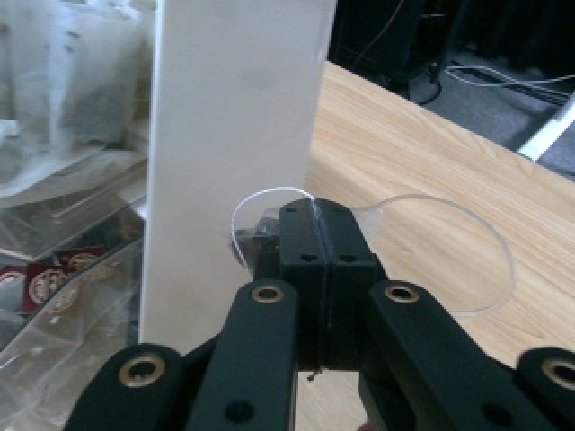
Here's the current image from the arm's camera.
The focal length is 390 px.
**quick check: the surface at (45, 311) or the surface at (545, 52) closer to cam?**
surface at (45, 311)

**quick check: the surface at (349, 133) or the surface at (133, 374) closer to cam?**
surface at (133, 374)

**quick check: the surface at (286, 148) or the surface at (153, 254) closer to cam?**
surface at (153, 254)

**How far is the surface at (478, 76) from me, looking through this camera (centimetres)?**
179.0

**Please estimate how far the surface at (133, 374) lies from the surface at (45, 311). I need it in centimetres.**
10.5

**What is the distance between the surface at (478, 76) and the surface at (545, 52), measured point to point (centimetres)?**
27.1

